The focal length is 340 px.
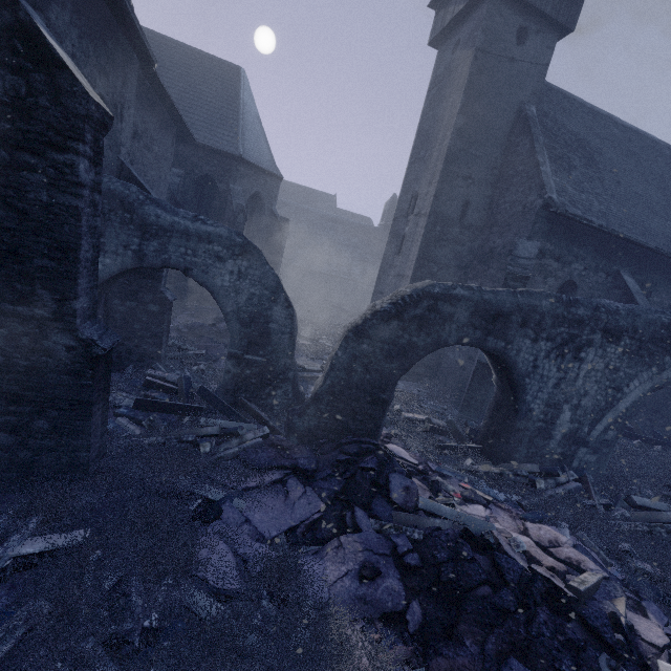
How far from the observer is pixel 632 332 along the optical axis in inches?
299

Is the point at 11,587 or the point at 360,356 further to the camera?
the point at 360,356

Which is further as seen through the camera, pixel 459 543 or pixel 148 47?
pixel 148 47

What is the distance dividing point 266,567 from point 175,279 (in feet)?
42.4

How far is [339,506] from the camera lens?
201 inches

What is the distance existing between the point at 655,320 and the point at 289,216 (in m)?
32.1

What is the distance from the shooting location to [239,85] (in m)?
16.8

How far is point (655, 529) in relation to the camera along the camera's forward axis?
21.5 feet

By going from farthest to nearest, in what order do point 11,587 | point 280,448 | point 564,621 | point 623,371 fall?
point 623,371 → point 280,448 → point 564,621 → point 11,587

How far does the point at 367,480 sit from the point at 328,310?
68.8ft

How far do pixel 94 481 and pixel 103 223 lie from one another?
460cm

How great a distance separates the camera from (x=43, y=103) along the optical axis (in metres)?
3.45

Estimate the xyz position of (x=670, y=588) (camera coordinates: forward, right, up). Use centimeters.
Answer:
(526, 525, -397)

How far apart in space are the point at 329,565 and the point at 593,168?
15921mm

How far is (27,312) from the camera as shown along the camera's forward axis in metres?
3.95

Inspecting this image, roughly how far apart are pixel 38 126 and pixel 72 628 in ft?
16.2

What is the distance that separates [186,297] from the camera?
579 inches

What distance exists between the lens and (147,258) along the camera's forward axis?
6590mm

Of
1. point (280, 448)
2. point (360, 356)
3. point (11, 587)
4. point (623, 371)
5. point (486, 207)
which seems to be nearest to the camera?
point (11, 587)

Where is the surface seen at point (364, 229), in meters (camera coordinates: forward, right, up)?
(37.97, 3.26, 12.04)

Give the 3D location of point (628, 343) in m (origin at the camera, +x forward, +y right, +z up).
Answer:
(7.64, 6.68, -0.18)

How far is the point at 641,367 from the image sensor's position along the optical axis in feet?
25.9
